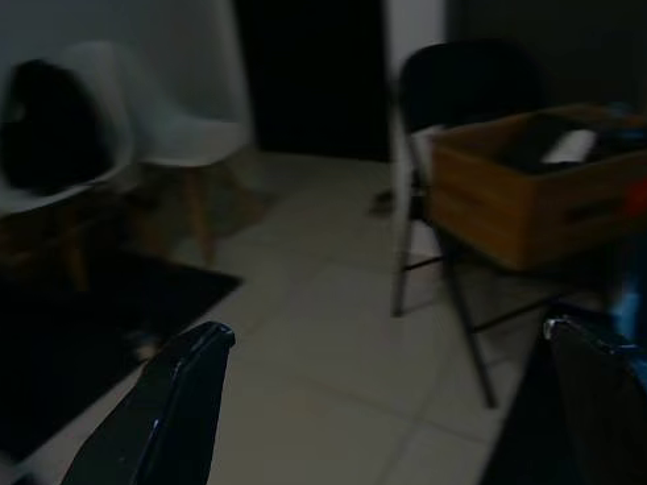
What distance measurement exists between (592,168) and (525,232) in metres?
0.15

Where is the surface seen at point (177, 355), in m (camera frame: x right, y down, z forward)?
(-0.026, 0.020, 0.096)

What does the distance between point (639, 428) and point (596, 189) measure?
0.93 metres

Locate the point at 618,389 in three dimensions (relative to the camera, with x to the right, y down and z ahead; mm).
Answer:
(46, 23, 80)

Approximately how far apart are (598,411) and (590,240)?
3.164 feet

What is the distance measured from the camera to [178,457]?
76 mm

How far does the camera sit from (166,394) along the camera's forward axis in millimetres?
75

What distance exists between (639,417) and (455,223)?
988mm

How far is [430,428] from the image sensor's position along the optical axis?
113.1cm

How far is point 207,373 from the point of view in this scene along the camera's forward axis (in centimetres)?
9.4

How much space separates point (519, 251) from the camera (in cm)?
89.8

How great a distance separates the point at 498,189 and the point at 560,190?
0.327 feet

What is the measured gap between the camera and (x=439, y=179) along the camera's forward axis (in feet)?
3.44

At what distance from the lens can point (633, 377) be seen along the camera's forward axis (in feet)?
0.25

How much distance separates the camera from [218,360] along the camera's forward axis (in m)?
0.10

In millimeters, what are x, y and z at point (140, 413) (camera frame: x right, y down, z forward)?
(-26, 24, 77)

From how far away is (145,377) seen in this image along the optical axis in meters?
0.10

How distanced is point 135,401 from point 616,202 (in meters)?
1.01
